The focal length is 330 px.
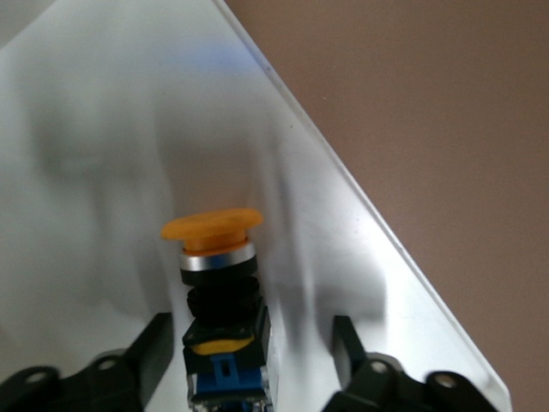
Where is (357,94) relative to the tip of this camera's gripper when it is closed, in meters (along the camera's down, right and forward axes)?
(-0.176, 0.094, 0.177)

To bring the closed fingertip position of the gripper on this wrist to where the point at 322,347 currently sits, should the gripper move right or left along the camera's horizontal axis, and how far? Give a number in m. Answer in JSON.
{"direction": "right", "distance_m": 0.032}

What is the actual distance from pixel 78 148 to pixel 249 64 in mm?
83

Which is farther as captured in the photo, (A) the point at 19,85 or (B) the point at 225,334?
(A) the point at 19,85

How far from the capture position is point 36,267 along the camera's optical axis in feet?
0.50

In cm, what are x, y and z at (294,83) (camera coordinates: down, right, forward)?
(-12.9, 1.9, 34.5)

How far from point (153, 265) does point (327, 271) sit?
7.7 centimetres

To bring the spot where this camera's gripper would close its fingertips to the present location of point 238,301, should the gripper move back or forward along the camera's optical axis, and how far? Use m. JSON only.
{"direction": "back", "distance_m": 0.043}

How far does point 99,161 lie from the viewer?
14.5 cm

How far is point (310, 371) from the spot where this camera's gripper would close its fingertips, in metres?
0.03

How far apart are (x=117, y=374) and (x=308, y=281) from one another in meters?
0.08

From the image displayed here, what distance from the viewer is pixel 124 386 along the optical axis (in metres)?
0.10

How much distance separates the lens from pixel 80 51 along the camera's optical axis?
0.14m

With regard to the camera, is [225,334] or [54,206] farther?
[54,206]

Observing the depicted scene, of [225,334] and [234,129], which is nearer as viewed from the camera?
[225,334]

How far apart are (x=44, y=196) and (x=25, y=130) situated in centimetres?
3.0

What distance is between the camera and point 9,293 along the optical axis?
15.4 cm

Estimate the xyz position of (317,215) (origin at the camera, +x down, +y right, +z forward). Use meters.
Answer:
(0.004, 0.017, 0.141)

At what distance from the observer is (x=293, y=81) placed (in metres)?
0.34

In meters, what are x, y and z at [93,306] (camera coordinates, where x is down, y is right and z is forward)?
(0.046, -0.085, 0.153)

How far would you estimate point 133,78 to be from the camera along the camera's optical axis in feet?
0.46

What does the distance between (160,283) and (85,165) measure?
0.06 meters

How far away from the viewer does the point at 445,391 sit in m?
0.10

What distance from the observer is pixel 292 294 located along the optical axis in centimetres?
14.6

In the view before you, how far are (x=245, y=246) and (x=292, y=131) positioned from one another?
0.05m
